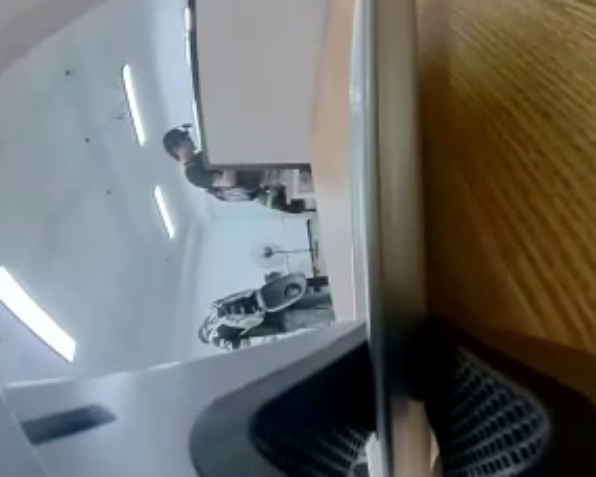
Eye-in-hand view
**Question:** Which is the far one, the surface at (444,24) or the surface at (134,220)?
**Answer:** the surface at (134,220)

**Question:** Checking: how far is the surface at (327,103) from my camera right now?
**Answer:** approx. 1.6ft

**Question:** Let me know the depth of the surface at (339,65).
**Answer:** approx. 1.2ft

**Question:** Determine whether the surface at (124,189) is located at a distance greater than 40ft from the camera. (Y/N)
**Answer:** N

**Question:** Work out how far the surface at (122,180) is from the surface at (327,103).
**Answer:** approx. 17.9ft

